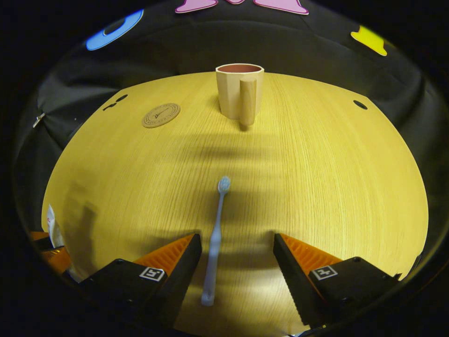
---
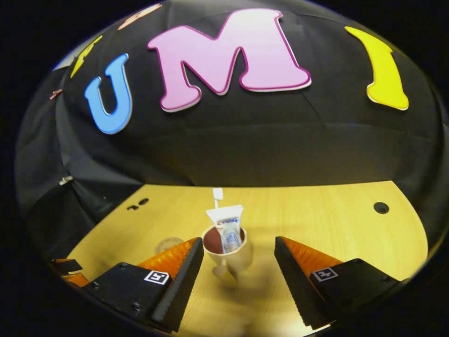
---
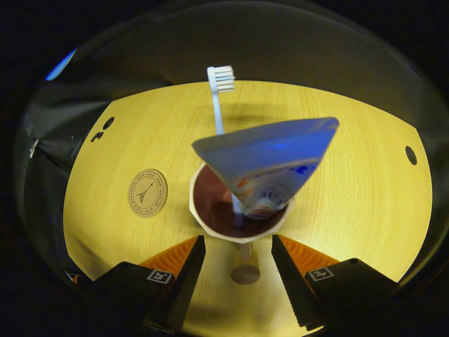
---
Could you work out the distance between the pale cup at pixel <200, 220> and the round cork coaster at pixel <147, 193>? 6.9 inches
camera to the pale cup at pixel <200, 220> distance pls 3.8 inches
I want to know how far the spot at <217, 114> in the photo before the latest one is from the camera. 13.3 inches
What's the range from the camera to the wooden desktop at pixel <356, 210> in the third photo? 5.8 inches
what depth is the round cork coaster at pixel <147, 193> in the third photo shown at 9.0 inches
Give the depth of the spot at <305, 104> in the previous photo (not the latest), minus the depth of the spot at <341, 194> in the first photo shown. 4.3 inches
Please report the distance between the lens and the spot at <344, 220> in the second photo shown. 9.8 inches
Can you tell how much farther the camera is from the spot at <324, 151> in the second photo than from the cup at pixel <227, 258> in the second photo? 5.4 inches
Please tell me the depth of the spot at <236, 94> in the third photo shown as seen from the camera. 11.0 inches
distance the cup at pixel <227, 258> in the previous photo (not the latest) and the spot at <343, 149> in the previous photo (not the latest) 15.1 inches
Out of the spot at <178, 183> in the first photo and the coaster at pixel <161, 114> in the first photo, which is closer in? the spot at <178, 183> in the first photo
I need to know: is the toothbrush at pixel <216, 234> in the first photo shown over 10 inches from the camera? no
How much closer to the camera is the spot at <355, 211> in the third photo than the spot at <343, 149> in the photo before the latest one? 5.9 inches
